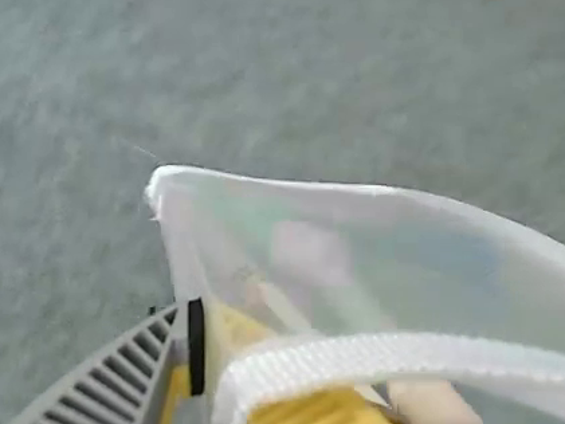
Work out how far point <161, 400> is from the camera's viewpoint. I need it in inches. 4.0 inches
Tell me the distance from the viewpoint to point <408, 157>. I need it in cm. 38.5 centimetres
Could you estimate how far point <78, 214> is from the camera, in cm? 29.8 centimetres
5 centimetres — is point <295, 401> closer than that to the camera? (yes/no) no
